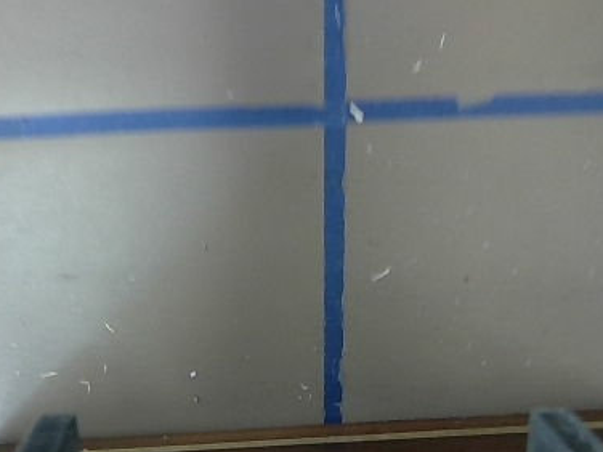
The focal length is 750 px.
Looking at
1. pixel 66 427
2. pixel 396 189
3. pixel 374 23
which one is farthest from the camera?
pixel 396 189

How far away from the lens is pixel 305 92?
318 mm

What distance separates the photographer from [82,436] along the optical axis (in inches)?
14.50

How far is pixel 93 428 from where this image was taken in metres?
0.367

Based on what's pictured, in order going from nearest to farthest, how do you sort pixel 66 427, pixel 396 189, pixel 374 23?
pixel 66 427
pixel 374 23
pixel 396 189

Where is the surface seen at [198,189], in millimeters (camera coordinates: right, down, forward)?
(-46, -16, 330)

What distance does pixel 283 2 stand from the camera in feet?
1.004

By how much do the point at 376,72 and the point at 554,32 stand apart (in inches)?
2.88

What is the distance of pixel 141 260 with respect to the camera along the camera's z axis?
13.37 inches

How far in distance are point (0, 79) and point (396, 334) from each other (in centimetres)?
21.1

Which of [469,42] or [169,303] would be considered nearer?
[469,42]

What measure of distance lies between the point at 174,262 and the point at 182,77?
0.084m

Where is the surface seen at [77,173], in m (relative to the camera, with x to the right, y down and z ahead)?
(-0.099, -0.023, 0.326)

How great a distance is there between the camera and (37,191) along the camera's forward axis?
0.328 metres

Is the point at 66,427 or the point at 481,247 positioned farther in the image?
the point at 481,247

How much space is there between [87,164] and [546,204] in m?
0.203

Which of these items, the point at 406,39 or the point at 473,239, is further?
the point at 473,239

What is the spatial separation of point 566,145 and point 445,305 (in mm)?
88

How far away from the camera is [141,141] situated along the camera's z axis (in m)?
0.322

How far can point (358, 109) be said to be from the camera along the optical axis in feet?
1.054

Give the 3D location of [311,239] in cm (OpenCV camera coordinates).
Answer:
(0.4, 0.6, 33.9)

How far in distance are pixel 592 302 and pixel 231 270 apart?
0.547ft

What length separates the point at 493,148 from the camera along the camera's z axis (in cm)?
32.9
